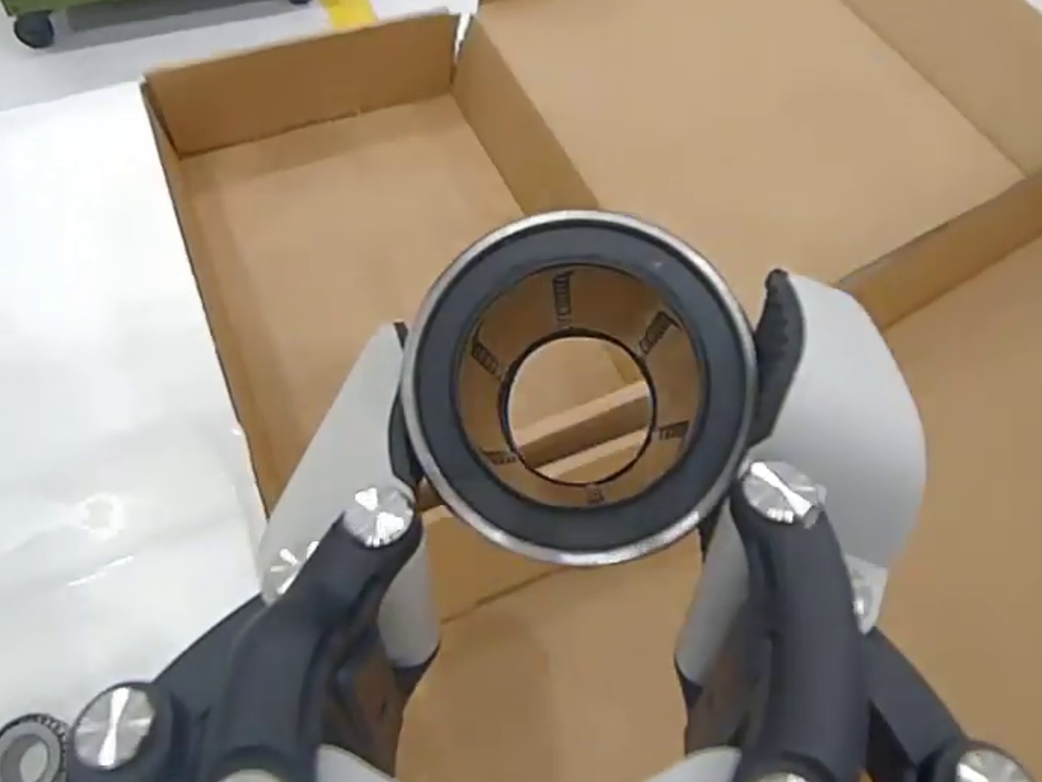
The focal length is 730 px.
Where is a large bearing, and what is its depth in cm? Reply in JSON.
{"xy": [569, 524], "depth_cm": 10.5}
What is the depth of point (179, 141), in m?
0.474
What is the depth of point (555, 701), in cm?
32.9
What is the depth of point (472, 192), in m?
0.490
